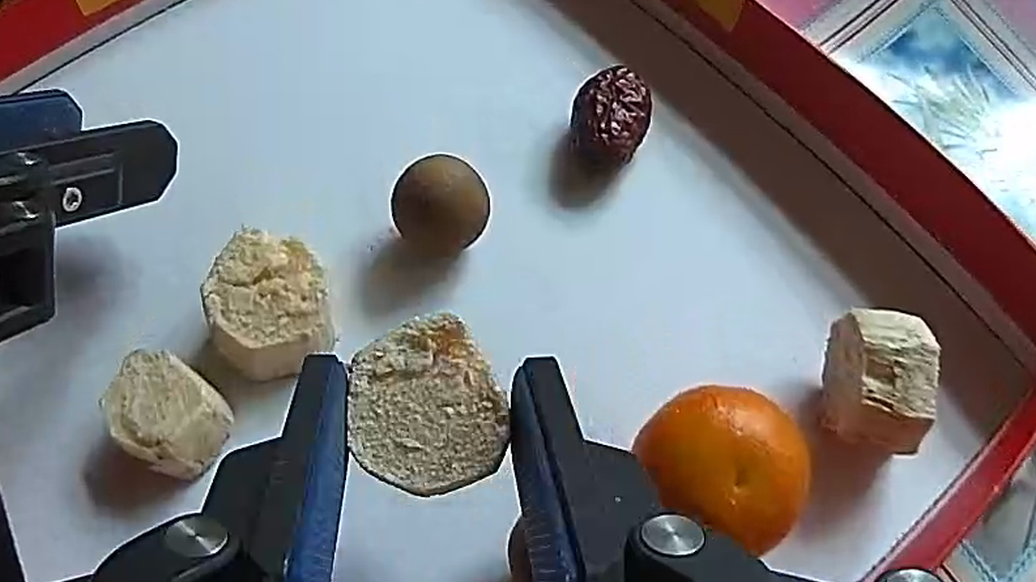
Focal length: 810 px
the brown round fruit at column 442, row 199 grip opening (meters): 0.021
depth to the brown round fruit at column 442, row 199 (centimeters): 17.0
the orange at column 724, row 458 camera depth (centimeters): 12.1
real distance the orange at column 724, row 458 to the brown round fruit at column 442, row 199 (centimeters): 7.9
